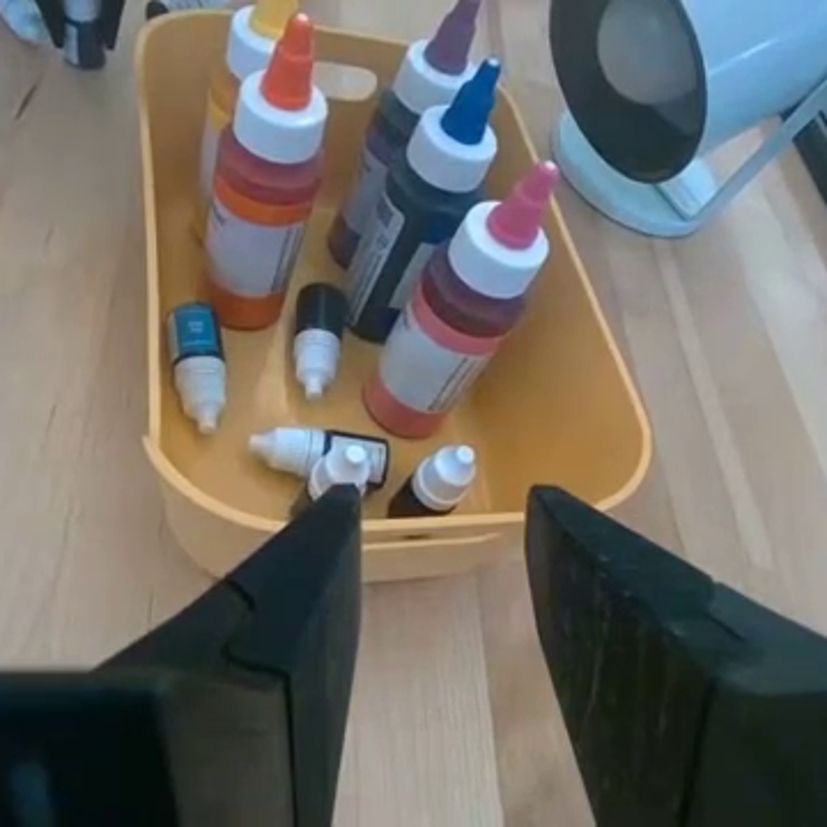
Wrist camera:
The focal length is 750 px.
how far do the fingers have to go forward to get to the orange rounded plastic tray at 603,393
Answer in mm. Answer: 130 millimeters
Left or right: which way must the jaws travel to line up with the orange rounded plastic tray at 603,393? Answer: right
